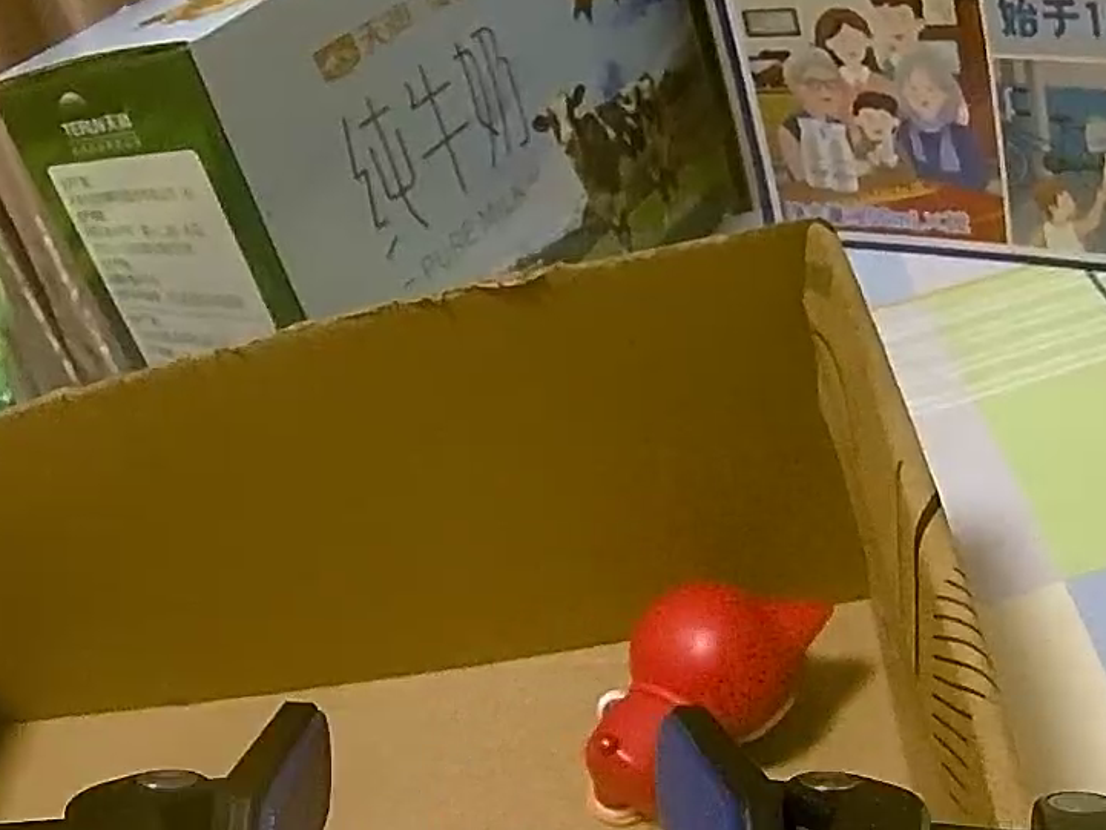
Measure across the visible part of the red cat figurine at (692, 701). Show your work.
True span ≈ 3.7 cm
Opposite edges: (631, 673), (760, 732)
Span in pixels = √((760 − 631)² + (732 − 673)²) = 142 px
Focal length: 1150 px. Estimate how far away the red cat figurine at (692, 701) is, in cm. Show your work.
Depth = focal length × true span / span in pixels = 1150 × 3.7 / 142 = 30.0 cm
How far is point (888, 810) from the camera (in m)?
0.089
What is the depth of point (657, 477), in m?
0.305
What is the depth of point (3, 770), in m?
0.381
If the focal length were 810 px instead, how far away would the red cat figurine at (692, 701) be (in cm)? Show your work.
Depth = focal length × true span / span in pixels = 810 × 3.7 / 142 = 21.1 cm
